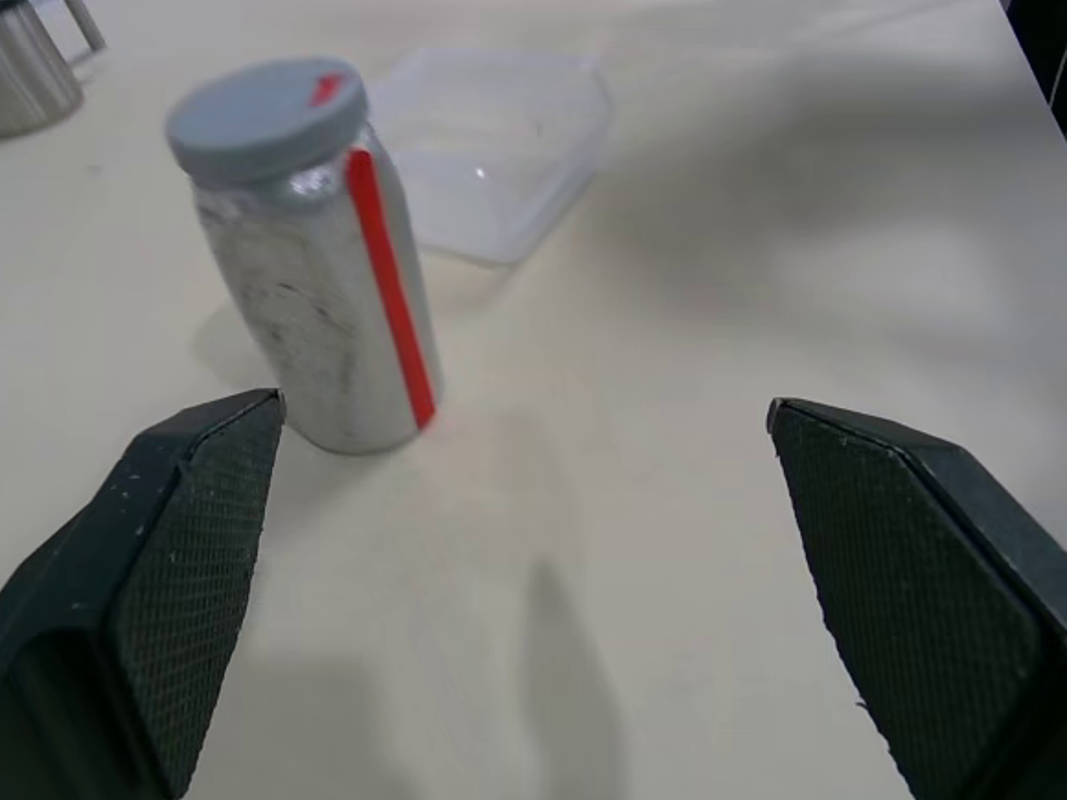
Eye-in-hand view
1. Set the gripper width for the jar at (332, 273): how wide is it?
Approximately 5.5 centimeters.
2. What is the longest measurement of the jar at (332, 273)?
Around 12.2 centimeters long.
